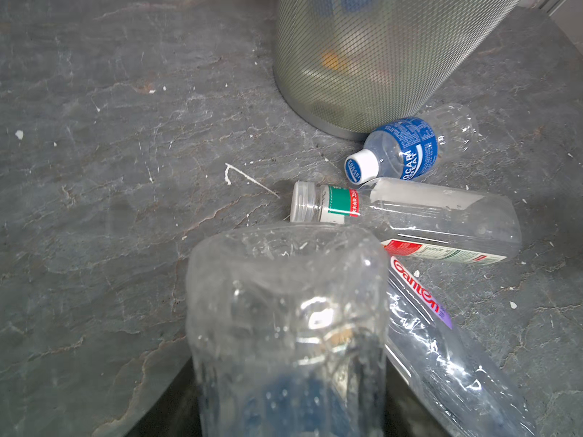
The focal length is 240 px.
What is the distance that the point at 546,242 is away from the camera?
30.9 cm

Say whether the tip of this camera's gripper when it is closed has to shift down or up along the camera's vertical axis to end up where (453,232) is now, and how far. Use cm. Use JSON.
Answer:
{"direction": "up", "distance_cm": 3.5}

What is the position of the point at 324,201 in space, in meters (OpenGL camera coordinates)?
(0.029, 0.014, -0.218)

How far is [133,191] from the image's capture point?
23.8cm

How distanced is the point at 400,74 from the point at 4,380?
0.384 metres

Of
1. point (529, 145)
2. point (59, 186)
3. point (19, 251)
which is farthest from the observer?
point (529, 145)

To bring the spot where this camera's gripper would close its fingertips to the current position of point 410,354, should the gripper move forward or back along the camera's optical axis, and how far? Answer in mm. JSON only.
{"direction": "forward", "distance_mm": 93}

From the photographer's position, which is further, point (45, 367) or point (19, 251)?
point (19, 251)

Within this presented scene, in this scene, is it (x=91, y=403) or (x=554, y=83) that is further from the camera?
(x=554, y=83)

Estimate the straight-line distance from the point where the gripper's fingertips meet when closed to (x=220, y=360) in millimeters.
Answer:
29

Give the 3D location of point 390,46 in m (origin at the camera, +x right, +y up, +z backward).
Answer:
(0.084, 0.137, -0.202)

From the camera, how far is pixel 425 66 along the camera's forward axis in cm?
21.4

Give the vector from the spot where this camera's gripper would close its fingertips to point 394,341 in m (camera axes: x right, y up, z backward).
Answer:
(0.079, -0.040, -0.094)

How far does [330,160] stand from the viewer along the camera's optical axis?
11.58 inches

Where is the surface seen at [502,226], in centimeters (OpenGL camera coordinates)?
(18.6, -0.7, -21.7)

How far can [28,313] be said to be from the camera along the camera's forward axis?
0.630 feet

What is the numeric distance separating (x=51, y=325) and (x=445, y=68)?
394 millimetres

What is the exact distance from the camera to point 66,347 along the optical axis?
0.621 feet

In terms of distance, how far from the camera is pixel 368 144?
267 millimetres

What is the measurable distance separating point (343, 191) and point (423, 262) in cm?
12.5

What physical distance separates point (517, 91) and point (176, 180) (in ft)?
1.861

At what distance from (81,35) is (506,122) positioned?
61.3 cm

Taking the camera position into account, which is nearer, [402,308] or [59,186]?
[402,308]

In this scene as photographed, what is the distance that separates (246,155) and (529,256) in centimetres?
35.6

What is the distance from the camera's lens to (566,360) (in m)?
0.258

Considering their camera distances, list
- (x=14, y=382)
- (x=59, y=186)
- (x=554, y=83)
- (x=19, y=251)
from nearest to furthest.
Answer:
1. (x=14, y=382)
2. (x=19, y=251)
3. (x=59, y=186)
4. (x=554, y=83)

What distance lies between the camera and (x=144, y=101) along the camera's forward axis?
277 mm
